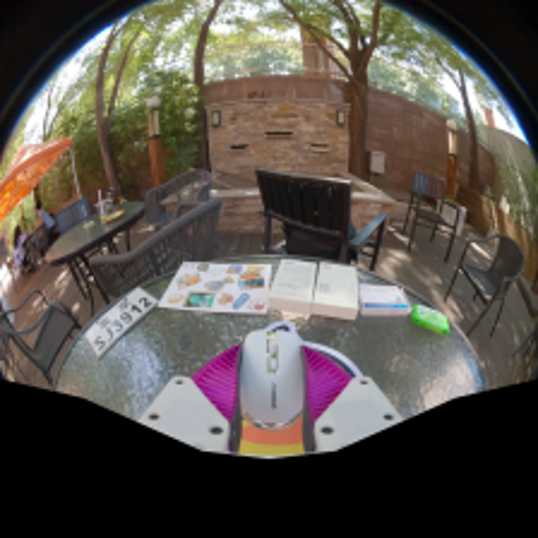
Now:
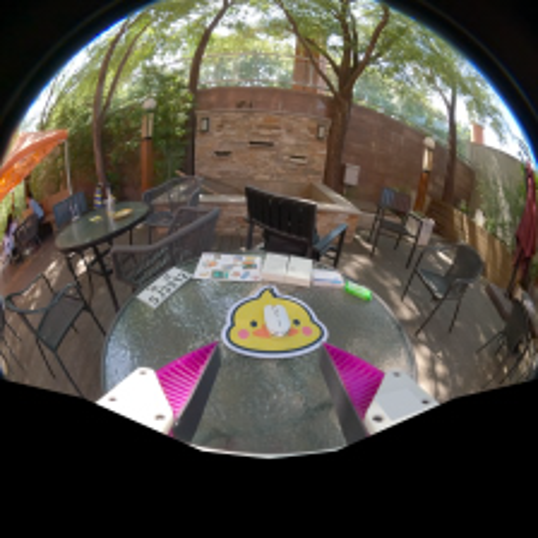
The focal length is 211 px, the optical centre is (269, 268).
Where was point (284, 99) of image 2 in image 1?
[297, 87]
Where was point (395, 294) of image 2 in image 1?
[437, 294]
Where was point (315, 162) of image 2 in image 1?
[339, 149]
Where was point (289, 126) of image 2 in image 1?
[306, 113]
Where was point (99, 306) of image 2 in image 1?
hidden
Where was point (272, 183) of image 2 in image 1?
[295, 175]
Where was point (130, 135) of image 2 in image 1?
[138, 136]
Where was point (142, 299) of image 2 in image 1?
[89, 338]
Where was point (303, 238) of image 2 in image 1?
[336, 232]
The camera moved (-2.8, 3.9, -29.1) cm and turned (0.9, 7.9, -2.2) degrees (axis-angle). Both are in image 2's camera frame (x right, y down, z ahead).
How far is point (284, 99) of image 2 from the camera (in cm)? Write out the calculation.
In image 1: (297, 87)
Lens distortion: too large to triangulate
Depth by eye ≈ 310.7 cm
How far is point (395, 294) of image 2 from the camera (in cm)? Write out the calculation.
In image 1: (437, 294)
Lens distortion: too large to triangulate
Depth by eye ≈ 182.4 cm
